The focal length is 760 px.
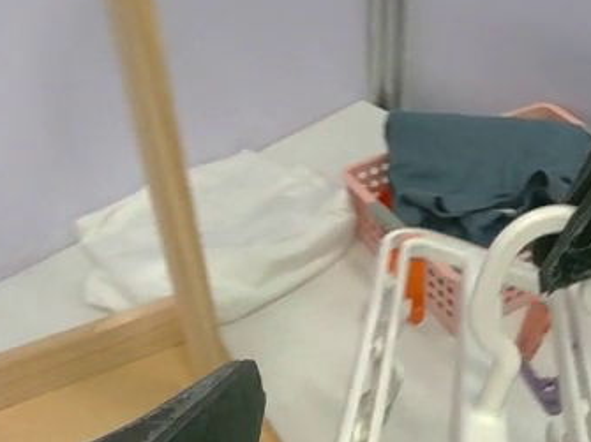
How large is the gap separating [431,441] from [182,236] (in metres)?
0.273

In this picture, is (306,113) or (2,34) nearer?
(2,34)

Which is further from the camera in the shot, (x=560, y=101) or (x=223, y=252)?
(x=560, y=101)

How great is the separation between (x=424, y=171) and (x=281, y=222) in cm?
15.4

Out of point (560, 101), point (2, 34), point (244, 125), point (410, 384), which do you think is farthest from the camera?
point (244, 125)

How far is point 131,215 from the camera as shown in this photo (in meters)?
0.860

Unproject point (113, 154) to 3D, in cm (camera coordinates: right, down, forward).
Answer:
(-18.1, -6.7, 85.3)

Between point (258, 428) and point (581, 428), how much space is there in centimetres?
23.9

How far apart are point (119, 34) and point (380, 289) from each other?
0.199 m

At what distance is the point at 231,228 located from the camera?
2.670 ft

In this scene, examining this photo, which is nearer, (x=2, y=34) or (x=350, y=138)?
(x=2, y=34)

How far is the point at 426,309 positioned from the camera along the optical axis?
2.405ft

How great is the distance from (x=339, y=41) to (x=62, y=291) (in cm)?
46.0

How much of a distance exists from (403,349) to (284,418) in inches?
5.06

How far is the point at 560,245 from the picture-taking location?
30.4cm

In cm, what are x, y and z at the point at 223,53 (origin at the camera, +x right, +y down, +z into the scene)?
(-7.4, -18.4, 89.3)

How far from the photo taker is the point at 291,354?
0.712 meters

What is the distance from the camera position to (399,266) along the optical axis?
451mm

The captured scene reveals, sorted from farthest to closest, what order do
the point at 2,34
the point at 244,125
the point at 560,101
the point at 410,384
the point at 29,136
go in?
the point at 244,125 → the point at 560,101 → the point at 29,136 → the point at 2,34 → the point at 410,384

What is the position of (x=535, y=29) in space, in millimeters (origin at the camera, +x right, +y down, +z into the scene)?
(279, -226, 872)

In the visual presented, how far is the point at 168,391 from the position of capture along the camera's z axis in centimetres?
68.3

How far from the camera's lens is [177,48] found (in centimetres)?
84.9

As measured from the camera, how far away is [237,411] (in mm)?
133
